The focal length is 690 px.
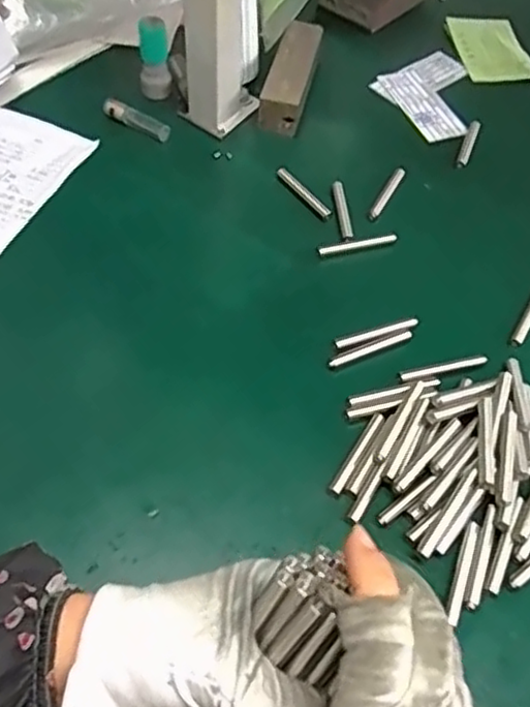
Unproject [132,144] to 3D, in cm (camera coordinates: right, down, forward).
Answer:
(-10.5, -16.6, 55.2)

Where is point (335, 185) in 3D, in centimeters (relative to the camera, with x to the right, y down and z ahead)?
(5.3, -12.7, 52.3)

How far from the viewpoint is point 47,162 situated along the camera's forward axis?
0.527 metres

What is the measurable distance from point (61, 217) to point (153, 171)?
8.7cm

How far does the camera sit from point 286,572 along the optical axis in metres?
0.252

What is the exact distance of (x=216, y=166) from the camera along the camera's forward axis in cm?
54.0

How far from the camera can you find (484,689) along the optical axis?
0.315 meters

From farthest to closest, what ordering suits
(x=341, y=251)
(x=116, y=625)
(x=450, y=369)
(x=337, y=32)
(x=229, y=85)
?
1. (x=337, y=32)
2. (x=229, y=85)
3. (x=341, y=251)
4. (x=450, y=369)
5. (x=116, y=625)

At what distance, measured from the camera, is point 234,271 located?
47.6 cm

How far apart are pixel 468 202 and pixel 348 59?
0.217m

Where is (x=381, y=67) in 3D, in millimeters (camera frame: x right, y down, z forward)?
(110, -267, 649)

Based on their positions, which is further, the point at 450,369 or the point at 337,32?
the point at 337,32

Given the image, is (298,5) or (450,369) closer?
(450,369)

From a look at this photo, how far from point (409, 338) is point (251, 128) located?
247 mm

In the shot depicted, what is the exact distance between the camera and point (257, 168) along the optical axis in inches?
21.27

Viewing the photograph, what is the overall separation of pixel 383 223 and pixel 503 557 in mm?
255

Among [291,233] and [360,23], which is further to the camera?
[360,23]

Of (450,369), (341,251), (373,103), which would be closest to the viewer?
(450,369)

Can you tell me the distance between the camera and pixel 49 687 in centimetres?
25.7

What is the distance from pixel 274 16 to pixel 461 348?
385 mm

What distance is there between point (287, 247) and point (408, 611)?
0.310m

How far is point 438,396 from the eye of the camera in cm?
39.6

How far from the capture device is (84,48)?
2.017ft
